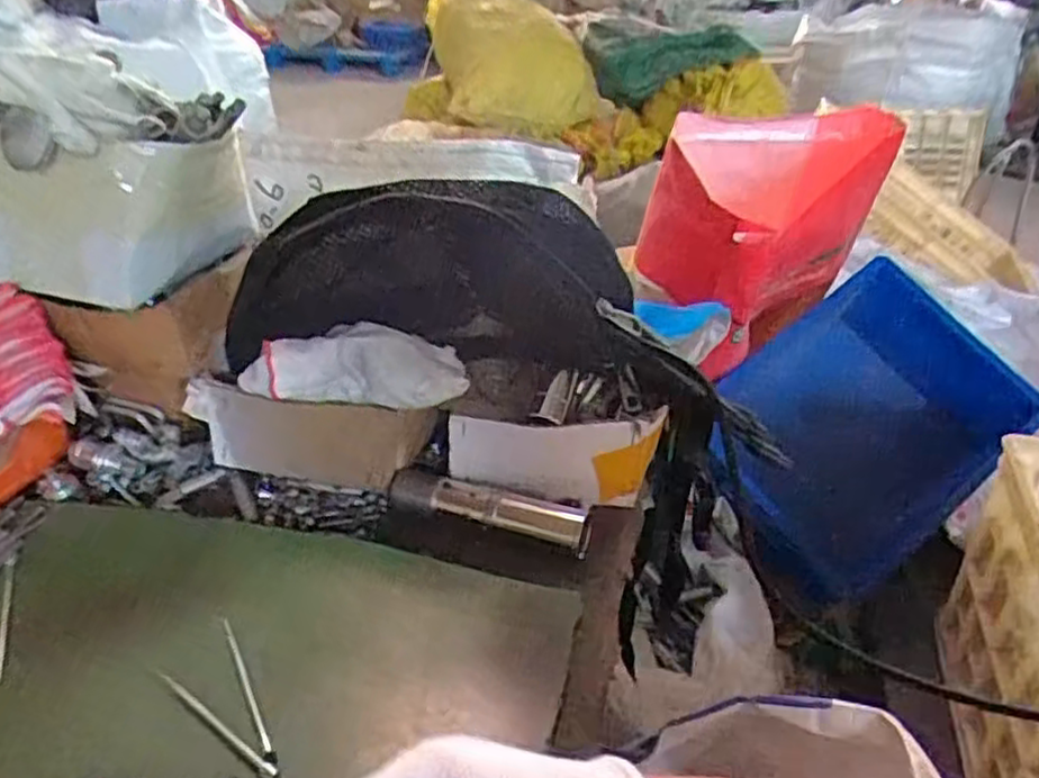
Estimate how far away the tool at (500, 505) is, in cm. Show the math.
Opposite edges: (393, 481), (588, 533)
Physical size parallel to the image plane: about 12.2 cm
Size in pixels = sqrt((588 - 393)^2 + (533 - 481)^2) = 202 px
Focal length: about 800 px
Depth = focal length * physical size / size in pixels = 800 * 12.2 / 202 = 48.3 cm
